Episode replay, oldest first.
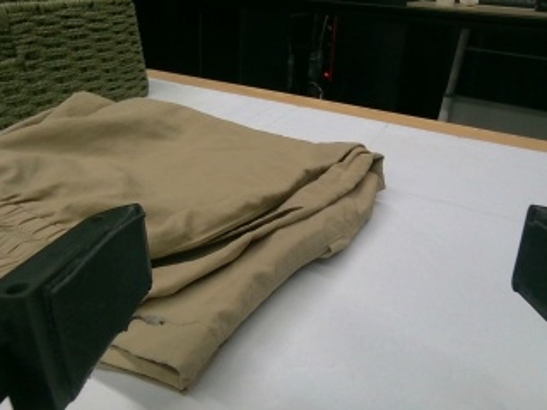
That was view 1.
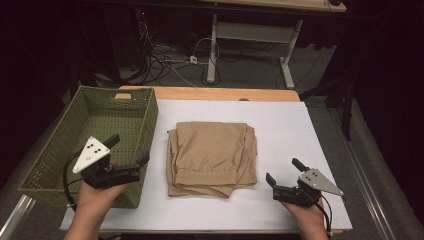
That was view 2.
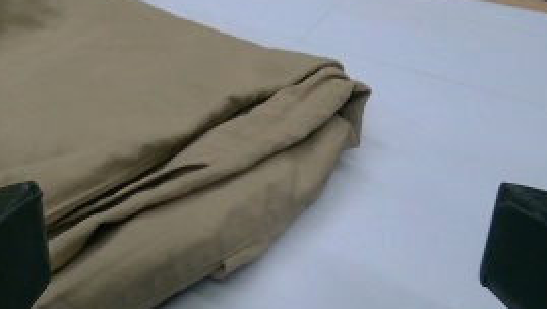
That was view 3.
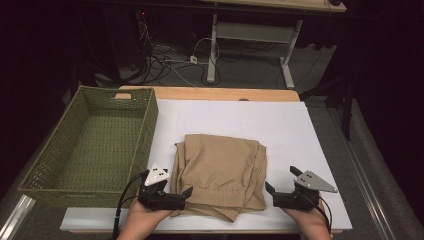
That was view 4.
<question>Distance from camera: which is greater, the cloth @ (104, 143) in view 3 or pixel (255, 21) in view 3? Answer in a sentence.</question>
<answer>Of the pair the cloth @ (104, 143) in view 3 and pixel (255, 21) in view 3, the one farther out is pixel (255, 21) in view 3.</answer>
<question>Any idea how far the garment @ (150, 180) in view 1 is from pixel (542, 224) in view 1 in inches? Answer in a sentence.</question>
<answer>The estimated distance from pixel (542, 224) in view 1 to the garment @ (150, 180) in view 1 is 9.9 inches.</answer>
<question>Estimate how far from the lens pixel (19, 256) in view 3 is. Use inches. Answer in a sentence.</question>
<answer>The camera is separated from pixel (19, 256) in view 3 by 2.8 inches.</answer>
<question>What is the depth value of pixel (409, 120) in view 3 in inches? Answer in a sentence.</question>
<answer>Seen from the camera, pixel (409, 120) in view 3 lies at a depth of 9.8 inches.</answer>
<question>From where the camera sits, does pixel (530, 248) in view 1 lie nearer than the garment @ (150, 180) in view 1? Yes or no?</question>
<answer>Yes</answer>
